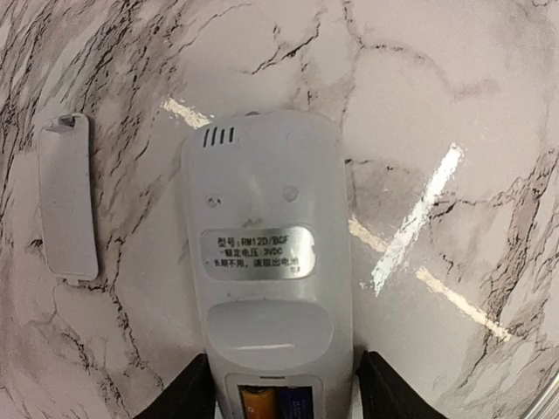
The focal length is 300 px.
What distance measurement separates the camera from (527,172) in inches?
3.40

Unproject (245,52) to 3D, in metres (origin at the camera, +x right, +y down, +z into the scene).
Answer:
(-0.012, -0.052, 0.084)

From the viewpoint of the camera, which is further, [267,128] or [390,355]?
[390,355]

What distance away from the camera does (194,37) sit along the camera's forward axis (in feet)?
0.27

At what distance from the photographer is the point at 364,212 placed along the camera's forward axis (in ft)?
0.29

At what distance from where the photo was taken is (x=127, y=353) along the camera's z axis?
96 mm

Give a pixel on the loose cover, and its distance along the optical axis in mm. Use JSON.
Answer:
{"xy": [68, 199], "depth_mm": 89}

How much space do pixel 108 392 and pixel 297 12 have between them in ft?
0.55

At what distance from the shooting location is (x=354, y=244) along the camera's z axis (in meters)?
0.09

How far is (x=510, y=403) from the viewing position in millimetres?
98

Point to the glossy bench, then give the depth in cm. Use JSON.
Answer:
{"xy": [437, 105], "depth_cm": 8.5}

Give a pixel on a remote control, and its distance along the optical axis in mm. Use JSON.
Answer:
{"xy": [266, 262], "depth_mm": 68}

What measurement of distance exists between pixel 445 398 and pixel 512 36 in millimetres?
155

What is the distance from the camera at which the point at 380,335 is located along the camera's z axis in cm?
9.3

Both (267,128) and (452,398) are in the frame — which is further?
(452,398)

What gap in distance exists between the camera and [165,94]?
8.6 cm

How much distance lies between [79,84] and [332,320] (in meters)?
0.12

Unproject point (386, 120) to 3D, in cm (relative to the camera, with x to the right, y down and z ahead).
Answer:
(3.2, -3.0, 8.6)

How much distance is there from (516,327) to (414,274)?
2.47 inches
